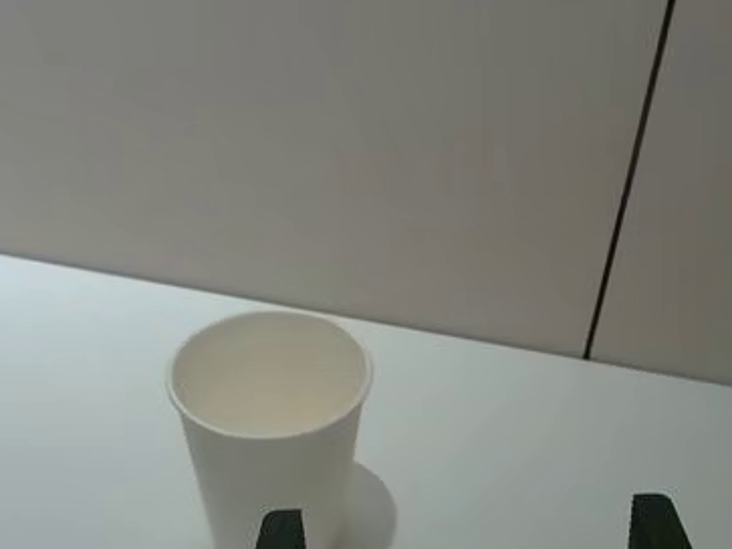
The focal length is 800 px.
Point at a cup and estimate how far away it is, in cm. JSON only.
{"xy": [267, 388], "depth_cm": 38.6}
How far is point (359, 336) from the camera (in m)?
0.550
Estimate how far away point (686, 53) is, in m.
0.435
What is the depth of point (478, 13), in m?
0.443
